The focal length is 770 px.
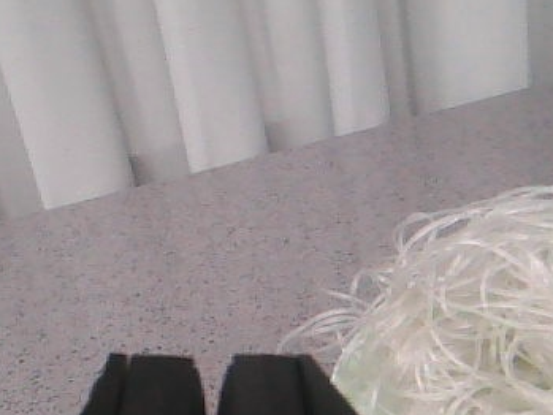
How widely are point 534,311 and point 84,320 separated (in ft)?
0.943

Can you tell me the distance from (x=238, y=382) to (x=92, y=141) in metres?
0.569

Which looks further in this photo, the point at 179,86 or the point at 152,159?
the point at 152,159

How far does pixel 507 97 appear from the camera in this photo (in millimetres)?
686

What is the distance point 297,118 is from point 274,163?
0.073 m

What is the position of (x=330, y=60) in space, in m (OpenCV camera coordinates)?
(0.045, -0.123, 0.664)

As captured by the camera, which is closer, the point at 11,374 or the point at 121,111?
the point at 11,374

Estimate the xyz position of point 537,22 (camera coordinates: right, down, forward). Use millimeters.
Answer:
(226, -160, 705)

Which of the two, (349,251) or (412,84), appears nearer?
(349,251)

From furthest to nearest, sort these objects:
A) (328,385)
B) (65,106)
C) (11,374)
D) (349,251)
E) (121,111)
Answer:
(121,111), (65,106), (349,251), (11,374), (328,385)

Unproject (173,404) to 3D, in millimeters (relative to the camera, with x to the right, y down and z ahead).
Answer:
(-13, 25, 98)

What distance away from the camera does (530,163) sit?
22.29 inches

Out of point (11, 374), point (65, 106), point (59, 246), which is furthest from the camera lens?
point (65, 106)

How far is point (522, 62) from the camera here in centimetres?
68.9

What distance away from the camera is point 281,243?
0.528 meters

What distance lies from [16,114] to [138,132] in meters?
0.111

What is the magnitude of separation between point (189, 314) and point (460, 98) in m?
0.356

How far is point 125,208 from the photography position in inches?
24.56

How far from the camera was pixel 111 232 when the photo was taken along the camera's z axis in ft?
1.937

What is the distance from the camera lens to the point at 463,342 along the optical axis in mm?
309

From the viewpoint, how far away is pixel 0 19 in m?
0.587

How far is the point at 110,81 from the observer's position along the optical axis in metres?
0.654
